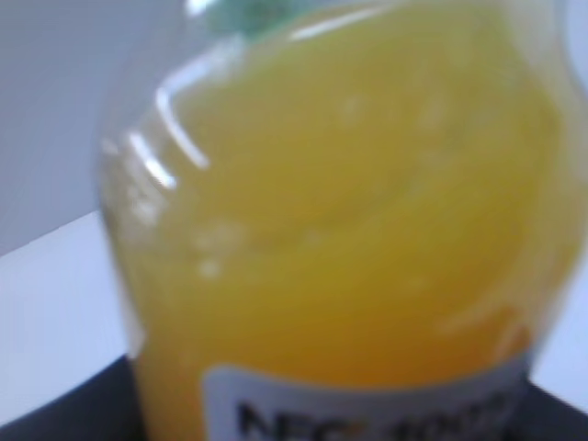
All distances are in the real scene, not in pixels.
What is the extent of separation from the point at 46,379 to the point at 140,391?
258mm

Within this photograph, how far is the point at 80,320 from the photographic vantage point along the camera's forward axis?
32.1cm

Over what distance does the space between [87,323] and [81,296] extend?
37 millimetres

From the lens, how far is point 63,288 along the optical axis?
0.360 metres

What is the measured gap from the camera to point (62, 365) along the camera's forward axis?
28.9cm

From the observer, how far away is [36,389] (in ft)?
0.926

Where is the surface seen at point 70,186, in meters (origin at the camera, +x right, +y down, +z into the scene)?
(-0.224, -0.020, 0.449)

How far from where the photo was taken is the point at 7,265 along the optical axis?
0.425 meters

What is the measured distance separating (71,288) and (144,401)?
12.76 inches

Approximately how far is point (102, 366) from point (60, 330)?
0.061m

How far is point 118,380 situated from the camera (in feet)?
0.259

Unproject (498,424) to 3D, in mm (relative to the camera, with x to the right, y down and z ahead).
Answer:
(30, 32, 67)

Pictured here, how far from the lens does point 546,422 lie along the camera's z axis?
65 millimetres

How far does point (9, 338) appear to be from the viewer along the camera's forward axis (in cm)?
33.5

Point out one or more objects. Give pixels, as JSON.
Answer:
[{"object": "NFC orange juice", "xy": [349, 231]}]
